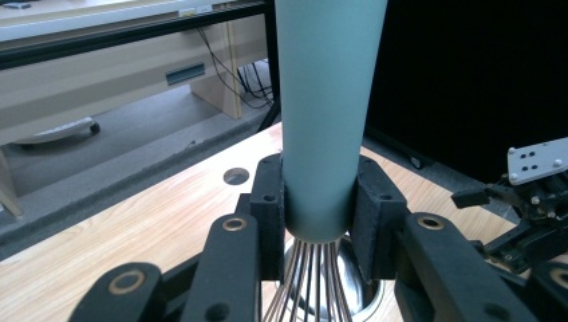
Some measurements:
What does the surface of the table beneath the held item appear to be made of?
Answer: The surface appears to be made of light-coloured wood or a wood-effect laminate.
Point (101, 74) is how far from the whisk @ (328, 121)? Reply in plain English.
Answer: 142.0 centimetres
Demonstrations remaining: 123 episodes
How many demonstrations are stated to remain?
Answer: There are 123 episodes remaining.
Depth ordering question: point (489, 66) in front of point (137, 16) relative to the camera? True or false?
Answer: true
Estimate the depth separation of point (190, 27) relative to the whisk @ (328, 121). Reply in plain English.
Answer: Around 102.4 centimetres, I think.
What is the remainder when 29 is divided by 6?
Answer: The remainder is 5.
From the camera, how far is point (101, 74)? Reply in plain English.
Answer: The depth is 120.8 centimetres.
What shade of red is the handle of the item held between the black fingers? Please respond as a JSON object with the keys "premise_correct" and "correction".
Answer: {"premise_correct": false, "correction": "The handle is not red; it is a pale blue-green."}
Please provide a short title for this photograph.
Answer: Robotic Gripper Holding a Whisk
